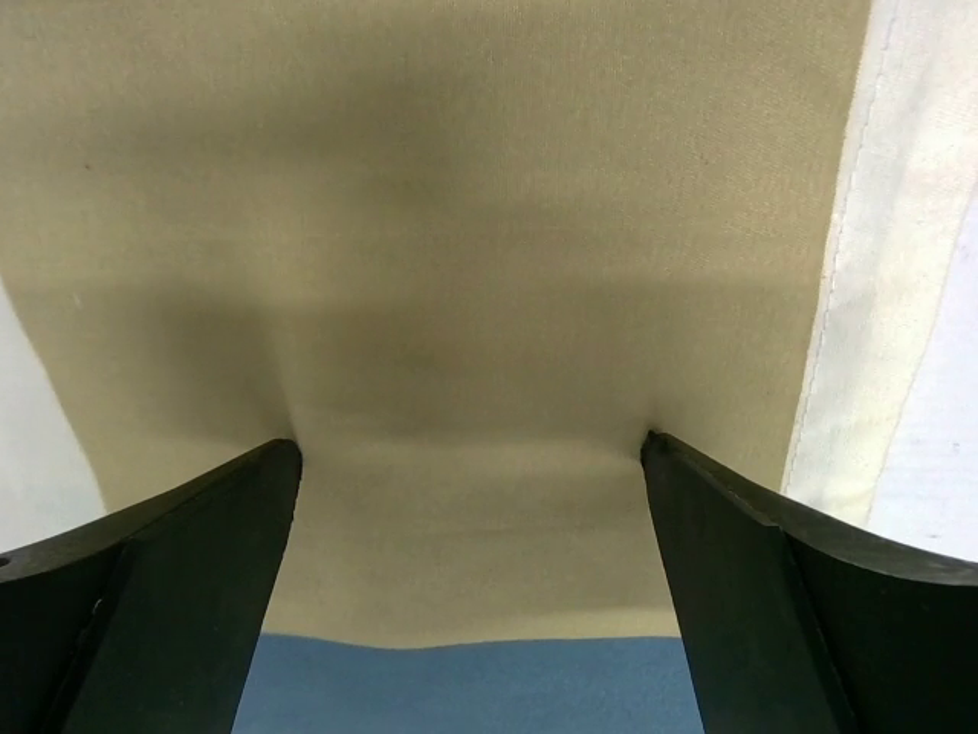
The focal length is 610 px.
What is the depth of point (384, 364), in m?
0.15
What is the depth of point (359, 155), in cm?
12.7
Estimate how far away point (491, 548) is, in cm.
16.9
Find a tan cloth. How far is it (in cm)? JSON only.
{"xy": [460, 230], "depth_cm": 13.2}
